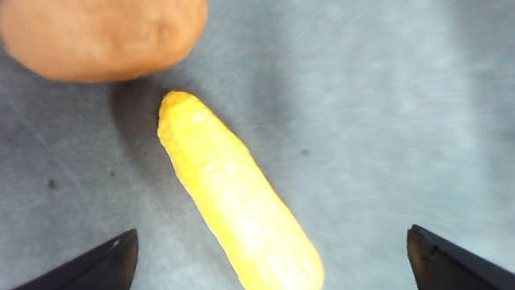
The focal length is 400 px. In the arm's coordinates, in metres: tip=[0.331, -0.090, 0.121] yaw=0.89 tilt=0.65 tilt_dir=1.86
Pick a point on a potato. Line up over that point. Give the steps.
Potato: at (99, 14)
Spot straight below the gripper: (210, 235)
Error right in the image ≈ -0.058 m
Error up in the image ≈ 0.094 m
Image right, in the arm's axes = (cos(yaw), sin(yaw)) = (cos(0.89), sin(0.89)) = (0.629, 0.777)
Image up, in the arm's axes = (-sin(yaw), cos(yaw)) = (-0.777, 0.629)
Move = error right · image right + error up · image up = -0.058 · (0.629, 0.777) + 0.094 · (-0.777, 0.629) = (-0.110, 0.014) m
New position = tip + move = (0.331, -0.090) + (-0.110, 0.014) = (0.221, -0.076) m
Length of the move = √((-0.110)² + 0.014²) = 0.111 m
Lined up before moving (within 0.02 m)? 0.111 ≥ 0.02, so no
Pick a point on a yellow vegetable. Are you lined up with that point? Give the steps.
Yellow vegetable: at (237, 199)
Spot straight below the gripper: (210, 235)
Error right in the image ≈ 0.010 m
Error up in the image ≈ 0.018 m
Image right, in the arm's axes = (cos(yaw), sin(yaw)) = (cos(0.89), sin(0.89)) = (0.629, 0.777)
Image up, in the arm's axes = (-sin(yaw), cos(yaw)) = (-0.777, 0.629)
Move = error right · image right + error up · image up = 0.010 · (0.629, 0.777) + 0.018 · (-0.777, 0.629) = (-0.008, 0.019) m
New position = tip + move = (0.331, -0.090) + (-0.008, 0.019) = (0.323, -0.071) m
Length of the move = √((-0.008)² + 0.019²) = 0.021 m
Lined up (within 0.02 m)? 0.021 ≥ 0.02, so no
